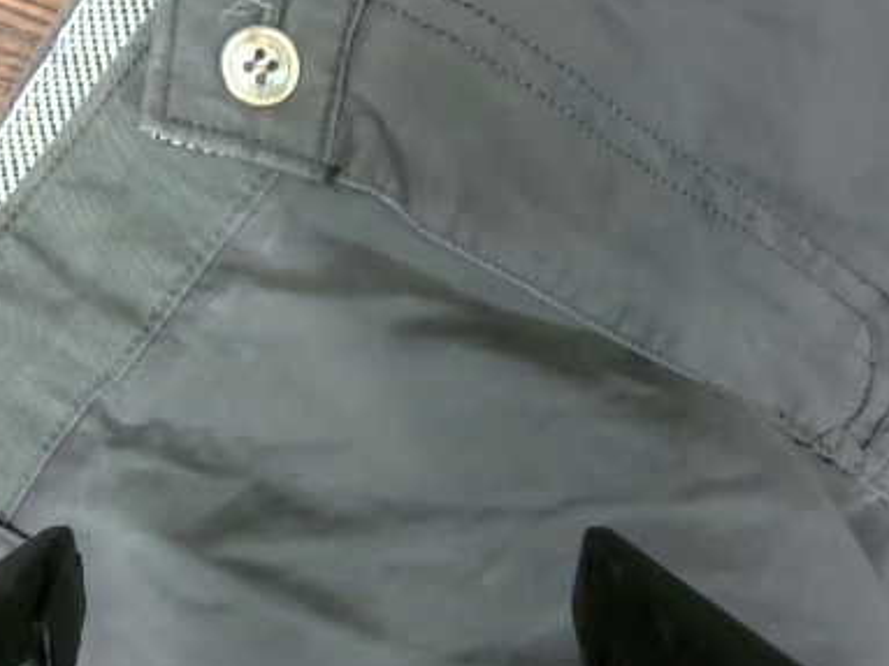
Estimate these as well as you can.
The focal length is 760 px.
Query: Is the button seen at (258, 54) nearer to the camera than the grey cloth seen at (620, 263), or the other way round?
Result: The button.
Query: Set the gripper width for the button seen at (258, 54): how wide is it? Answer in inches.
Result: Around 0.6in.
